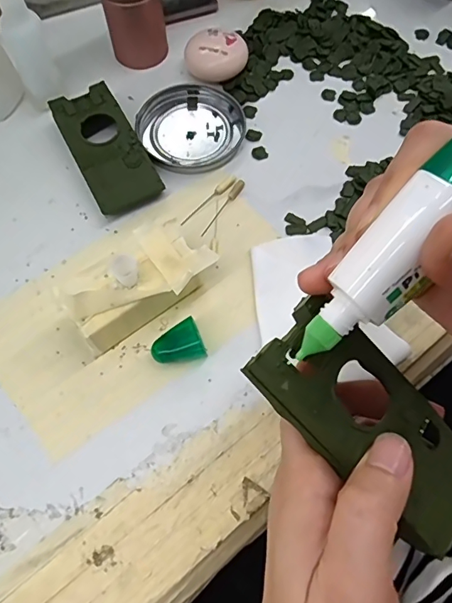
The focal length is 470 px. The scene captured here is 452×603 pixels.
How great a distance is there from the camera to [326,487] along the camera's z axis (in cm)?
17.5

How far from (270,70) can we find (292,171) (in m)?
0.101

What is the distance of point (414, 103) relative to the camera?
14.10 inches

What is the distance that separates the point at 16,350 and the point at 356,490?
8.49 inches

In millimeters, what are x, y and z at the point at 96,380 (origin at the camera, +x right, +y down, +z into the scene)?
(-77, 47, 276)

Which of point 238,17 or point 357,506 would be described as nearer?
point 357,506

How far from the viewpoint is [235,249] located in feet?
1.010

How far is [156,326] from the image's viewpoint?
0.289 meters

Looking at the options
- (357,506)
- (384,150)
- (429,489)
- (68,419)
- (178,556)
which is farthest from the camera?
(384,150)

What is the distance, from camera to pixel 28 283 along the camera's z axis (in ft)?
0.992

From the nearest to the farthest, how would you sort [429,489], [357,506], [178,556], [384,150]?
[357,506] < [429,489] < [178,556] < [384,150]

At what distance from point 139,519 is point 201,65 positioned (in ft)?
1.048

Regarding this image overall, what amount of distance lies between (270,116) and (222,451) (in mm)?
247

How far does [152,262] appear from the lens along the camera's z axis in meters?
0.270

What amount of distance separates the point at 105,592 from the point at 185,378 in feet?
0.374

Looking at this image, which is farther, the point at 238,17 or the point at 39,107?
the point at 238,17

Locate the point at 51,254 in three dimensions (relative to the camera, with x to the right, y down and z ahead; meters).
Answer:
(-0.116, -0.031, 0.312)

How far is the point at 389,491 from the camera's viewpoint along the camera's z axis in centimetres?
15.6

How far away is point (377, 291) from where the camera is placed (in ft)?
0.502

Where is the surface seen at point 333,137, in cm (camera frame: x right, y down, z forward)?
(8.1, -12.3, 35.0)

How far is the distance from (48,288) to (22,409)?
0.077m

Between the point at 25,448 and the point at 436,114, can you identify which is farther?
the point at 436,114

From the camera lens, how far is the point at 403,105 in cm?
36.1
